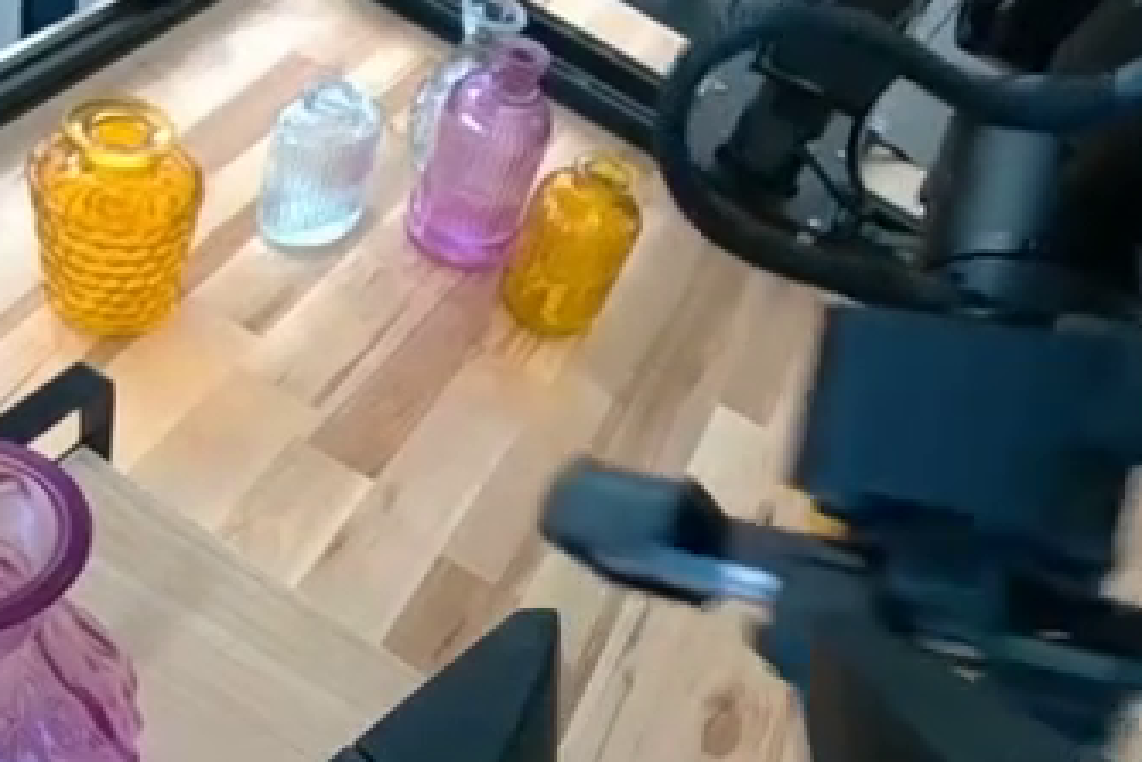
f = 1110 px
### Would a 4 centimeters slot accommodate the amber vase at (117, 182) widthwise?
No.

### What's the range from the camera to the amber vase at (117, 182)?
About 46.9 centimeters.

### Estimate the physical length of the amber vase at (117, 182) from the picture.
About 10.6 centimeters.

